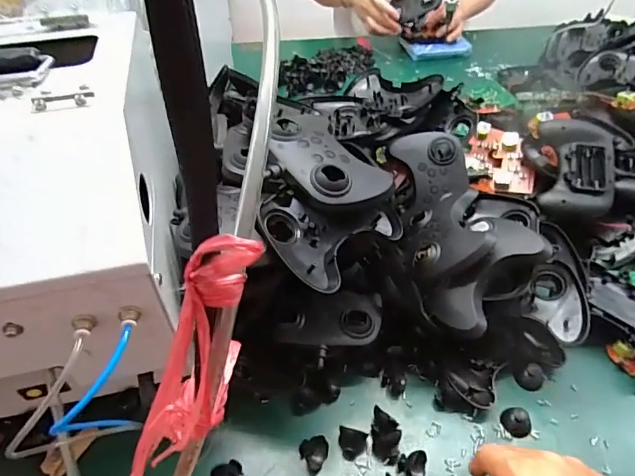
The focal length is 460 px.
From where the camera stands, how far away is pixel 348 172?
0.377 meters

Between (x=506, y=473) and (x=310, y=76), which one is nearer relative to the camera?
(x=506, y=473)

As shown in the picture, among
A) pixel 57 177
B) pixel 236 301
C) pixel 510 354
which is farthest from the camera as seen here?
pixel 510 354

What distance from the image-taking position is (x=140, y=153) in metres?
0.349

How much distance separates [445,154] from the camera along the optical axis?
0.528 m

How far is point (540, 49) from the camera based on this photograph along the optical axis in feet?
3.184

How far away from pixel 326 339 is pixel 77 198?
0.252 metres

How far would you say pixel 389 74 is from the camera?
99.3 cm

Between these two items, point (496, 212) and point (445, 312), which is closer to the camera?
point (445, 312)

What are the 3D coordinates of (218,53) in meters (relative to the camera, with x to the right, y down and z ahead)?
(-0.196, -0.364, 0.900)

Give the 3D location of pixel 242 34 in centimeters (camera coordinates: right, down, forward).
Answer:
(-30.9, -83.4, 186.8)

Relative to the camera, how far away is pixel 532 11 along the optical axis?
4.164ft

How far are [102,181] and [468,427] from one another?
1.223 ft

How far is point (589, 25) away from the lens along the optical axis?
35.94 inches

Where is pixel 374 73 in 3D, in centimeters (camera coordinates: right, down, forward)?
(7.9, -22.7, 62.8)

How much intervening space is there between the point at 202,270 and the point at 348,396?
322 millimetres

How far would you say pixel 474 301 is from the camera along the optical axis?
416 millimetres

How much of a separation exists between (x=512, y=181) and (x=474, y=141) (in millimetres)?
95

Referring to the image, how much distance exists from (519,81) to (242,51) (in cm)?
63.7

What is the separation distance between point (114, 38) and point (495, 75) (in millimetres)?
792

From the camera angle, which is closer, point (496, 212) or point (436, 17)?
point (496, 212)

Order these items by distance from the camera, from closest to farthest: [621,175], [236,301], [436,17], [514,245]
[236,301]
[514,245]
[621,175]
[436,17]

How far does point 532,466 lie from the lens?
0.976 ft
